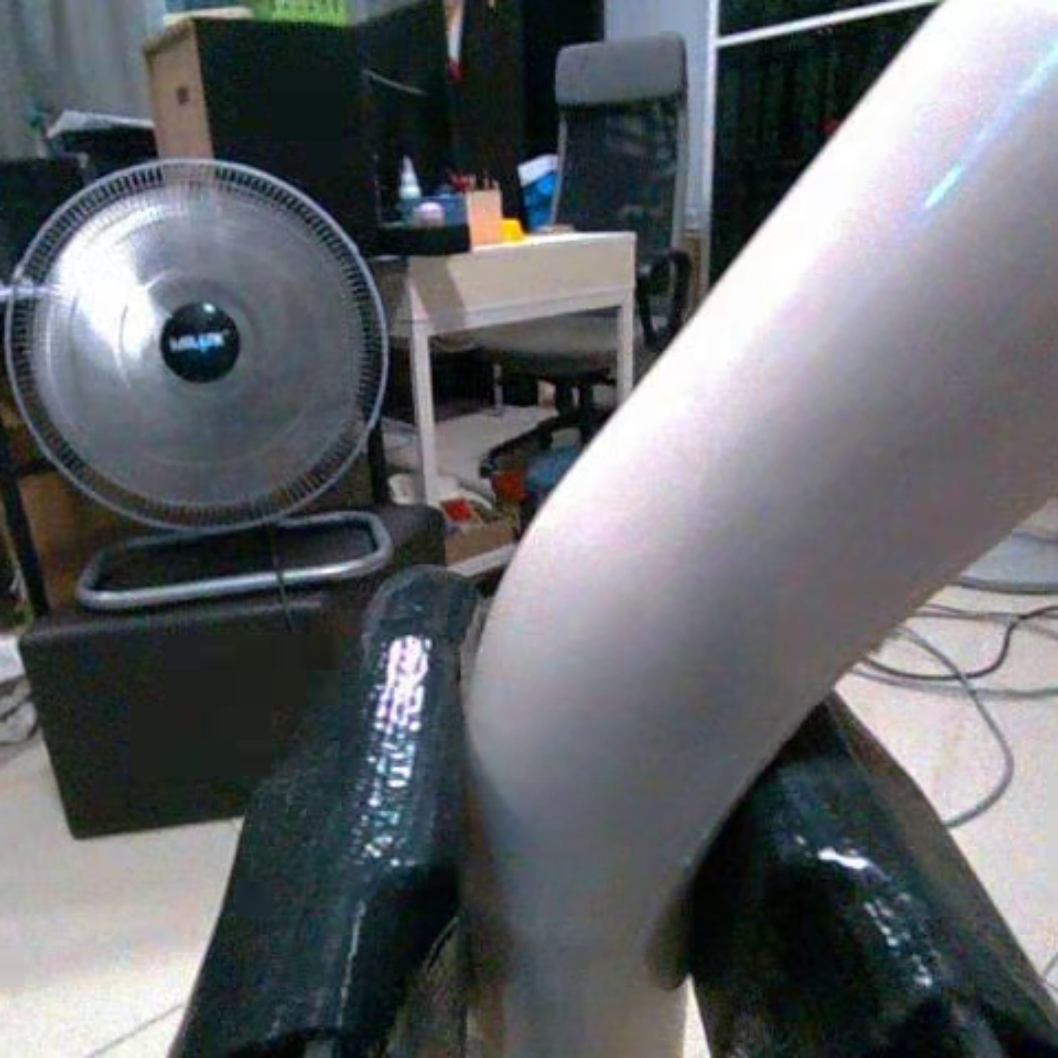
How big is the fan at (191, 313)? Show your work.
True size ≈ 49.3 cm
Opposite edges: (170, 162), (232, 594)
Size in pixels = sqrt((232 - 170)^2 + (594 - 162)^2) = 436 px
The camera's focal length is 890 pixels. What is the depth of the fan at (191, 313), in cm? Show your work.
Distance from the camera = focal length * true size / size in pixels = 890 * 49.3 / 436 = 100.6 cm
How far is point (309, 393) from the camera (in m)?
1.038
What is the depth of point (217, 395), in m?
1.007
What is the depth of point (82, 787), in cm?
104.6
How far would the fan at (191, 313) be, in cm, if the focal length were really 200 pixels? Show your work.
Distance from the camera = focal length * true size / size in pixels = 200 * 49.3 / 436 = 22.6 cm
